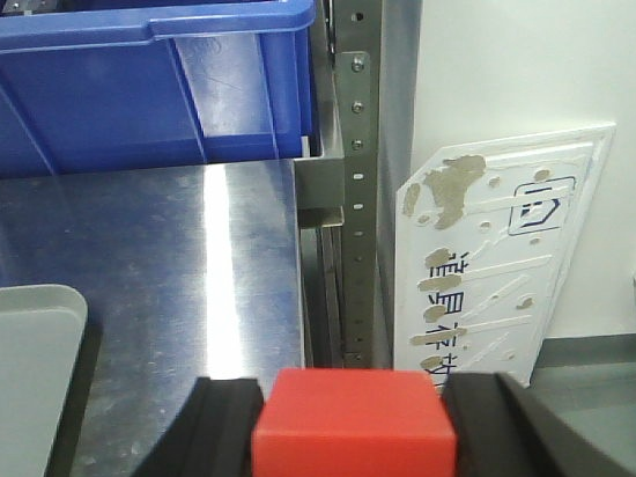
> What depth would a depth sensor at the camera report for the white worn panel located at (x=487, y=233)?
879 millimetres
